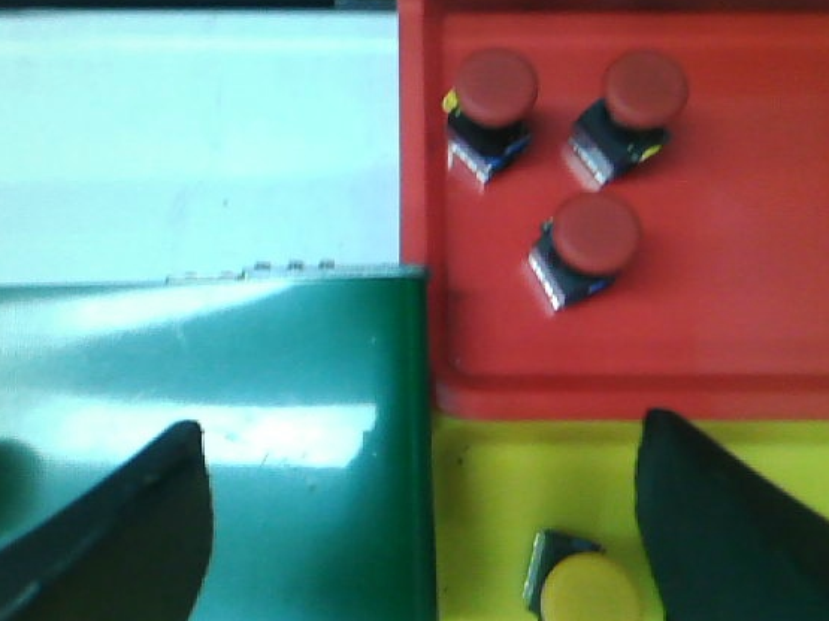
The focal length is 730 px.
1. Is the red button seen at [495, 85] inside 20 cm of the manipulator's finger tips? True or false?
false
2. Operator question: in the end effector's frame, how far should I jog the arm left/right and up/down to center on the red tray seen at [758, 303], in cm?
To center the red tray seen at [758, 303] on the tool axis, the gripper moves 16.7 cm right and 7.7 cm down.
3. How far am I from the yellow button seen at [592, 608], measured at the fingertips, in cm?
19.4 cm in a straight line.
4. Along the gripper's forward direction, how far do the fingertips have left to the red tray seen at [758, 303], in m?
I'd say 0.249 m.
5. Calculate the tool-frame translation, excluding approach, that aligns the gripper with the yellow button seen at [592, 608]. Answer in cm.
Move the gripper 6.0 cm right and 14.3 cm down.
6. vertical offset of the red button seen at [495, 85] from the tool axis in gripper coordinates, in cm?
The up/down offset of the red button seen at [495, 85] from the tool axis, in the tool frame, is 3.3 cm up.
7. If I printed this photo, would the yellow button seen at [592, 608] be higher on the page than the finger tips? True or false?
False.
